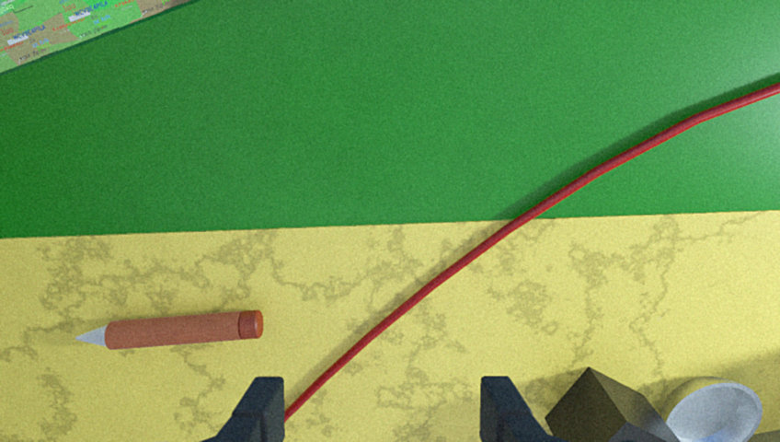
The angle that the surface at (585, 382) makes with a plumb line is 0 degrees.
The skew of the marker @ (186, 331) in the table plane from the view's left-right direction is 4 degrees.
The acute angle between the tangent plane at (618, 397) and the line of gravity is 0 degrees.
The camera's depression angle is 70 degrees.
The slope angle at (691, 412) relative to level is 0 degrees.
